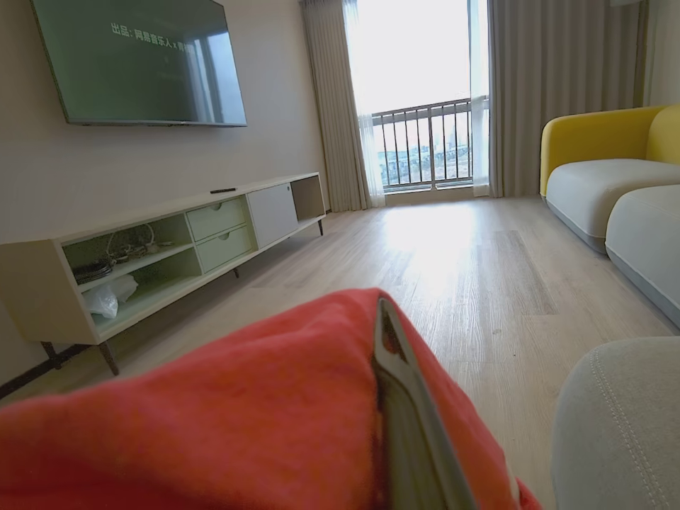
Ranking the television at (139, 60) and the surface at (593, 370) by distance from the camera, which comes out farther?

The television at (139, 60) is the more distant one.

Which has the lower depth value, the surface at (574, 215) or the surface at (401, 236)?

The surface at (574, 215) is nearer.

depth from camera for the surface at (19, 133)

It's 1.31 meters away.

